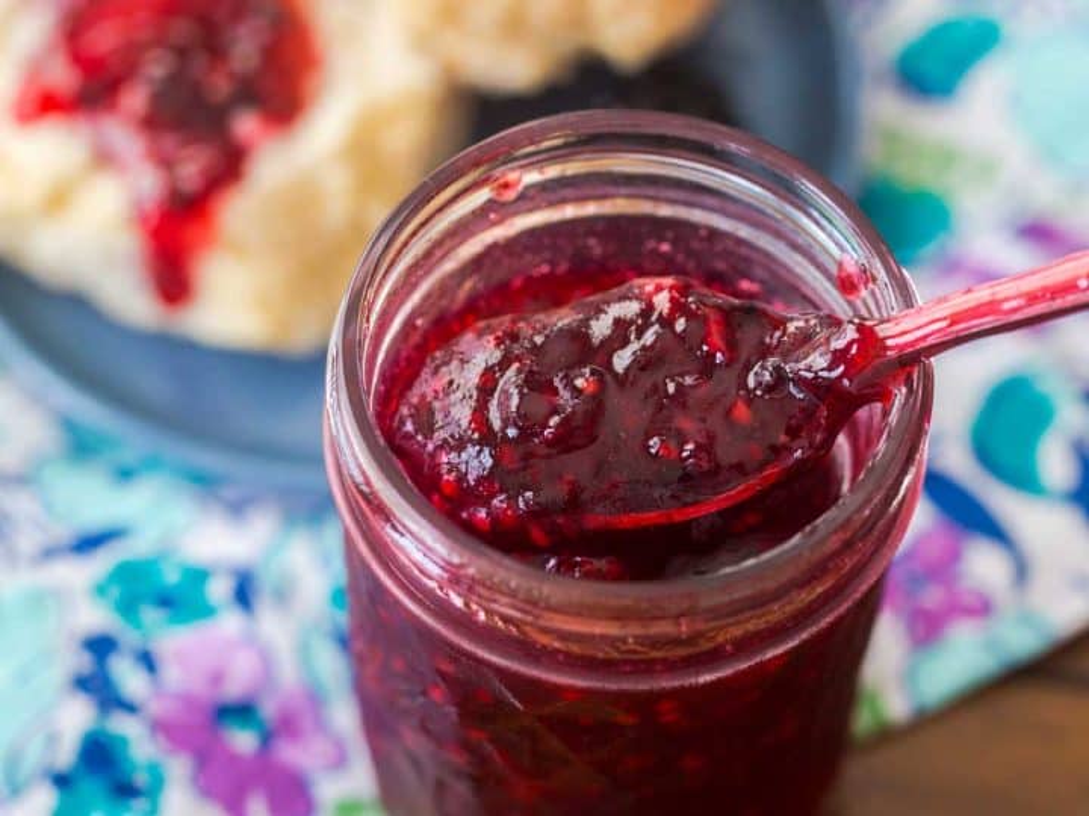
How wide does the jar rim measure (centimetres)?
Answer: Probably around 7.0cm.
